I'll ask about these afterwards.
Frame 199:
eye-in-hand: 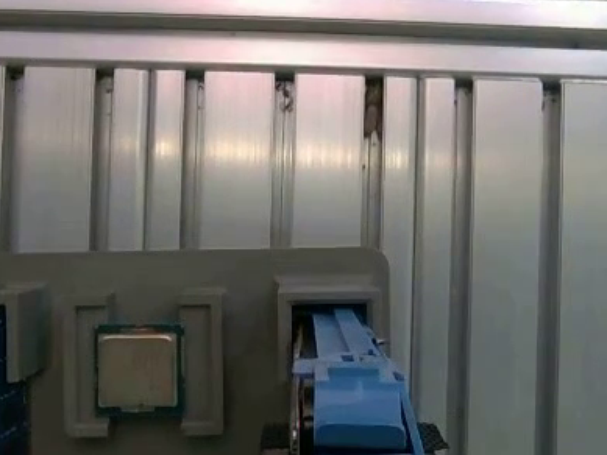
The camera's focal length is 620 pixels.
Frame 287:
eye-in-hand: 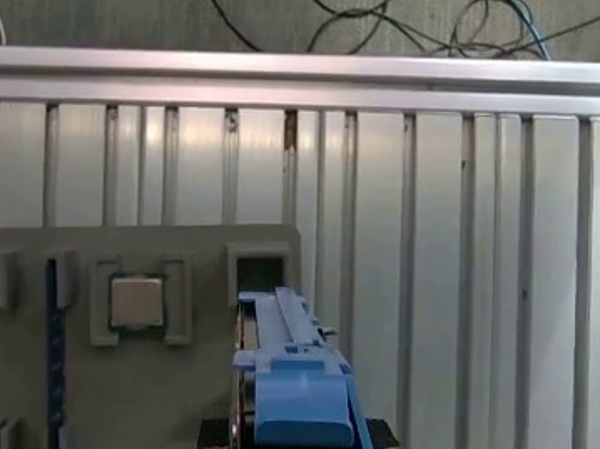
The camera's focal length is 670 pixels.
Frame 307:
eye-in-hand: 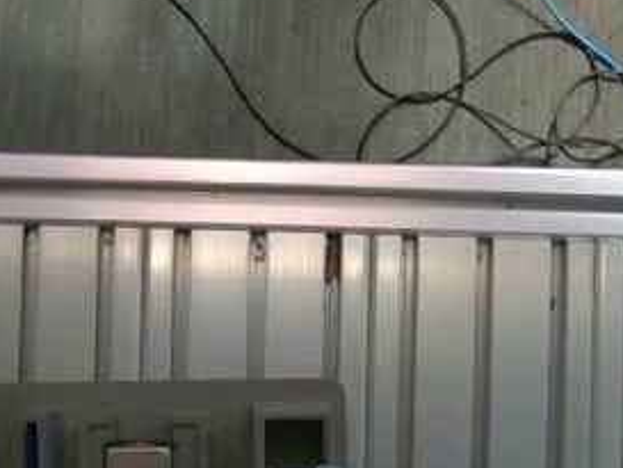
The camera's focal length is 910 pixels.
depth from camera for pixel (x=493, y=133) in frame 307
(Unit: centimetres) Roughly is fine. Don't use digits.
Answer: one hundred thirty-seven centimetres
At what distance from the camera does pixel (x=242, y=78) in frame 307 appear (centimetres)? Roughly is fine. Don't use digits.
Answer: one hundred thirty-six centimetres
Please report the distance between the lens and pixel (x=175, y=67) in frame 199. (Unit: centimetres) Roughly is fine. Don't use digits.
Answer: twenty-seven centimetres
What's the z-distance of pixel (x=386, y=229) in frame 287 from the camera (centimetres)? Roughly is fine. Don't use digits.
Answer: forty-five centimetres
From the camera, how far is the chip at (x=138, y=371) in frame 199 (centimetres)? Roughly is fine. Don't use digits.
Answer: twenty-five centimetres
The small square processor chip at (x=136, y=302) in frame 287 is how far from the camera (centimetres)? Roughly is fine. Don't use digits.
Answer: forty-two centimetres
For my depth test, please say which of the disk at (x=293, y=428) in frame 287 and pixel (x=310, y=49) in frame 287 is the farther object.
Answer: pixel (x=310, y=49) in frame 287
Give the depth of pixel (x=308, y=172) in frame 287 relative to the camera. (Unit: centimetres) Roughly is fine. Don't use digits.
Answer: forty-five centimetres
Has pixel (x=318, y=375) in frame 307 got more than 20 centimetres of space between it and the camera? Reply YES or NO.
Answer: YES
